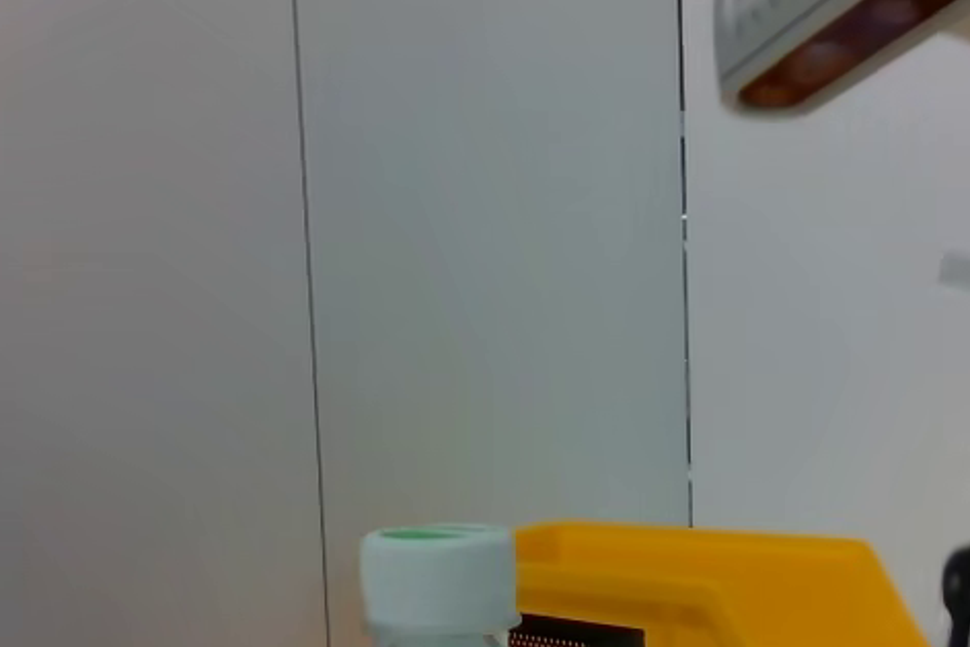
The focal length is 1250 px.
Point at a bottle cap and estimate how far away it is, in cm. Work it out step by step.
Location: (438, 580)
Opposite edges: (362, 579), (514, 579)
Size in the image = 514 - 362 = 152 px
Physical size ≈ 3.0 cm
Depth = focal length × physical size / size in the image = 1250 × 3.0 / 152 = 24.7 cm
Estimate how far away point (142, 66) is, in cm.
57.8
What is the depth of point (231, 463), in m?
0.623
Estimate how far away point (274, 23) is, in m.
0.637
